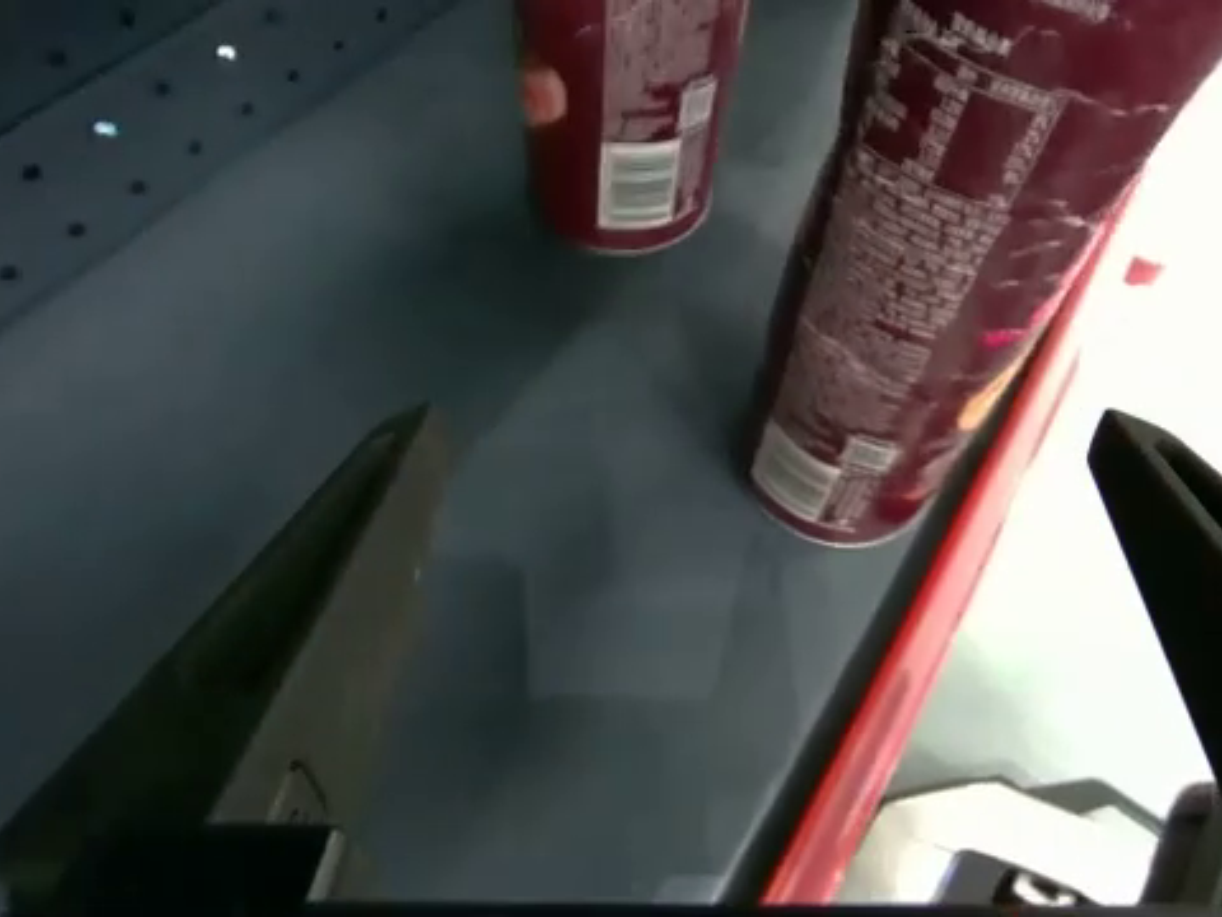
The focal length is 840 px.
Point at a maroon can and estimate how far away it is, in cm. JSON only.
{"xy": [1014, 98], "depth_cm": 13.2}
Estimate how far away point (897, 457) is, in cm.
22.3
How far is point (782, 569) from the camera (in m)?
0.256
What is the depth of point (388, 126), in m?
0.336
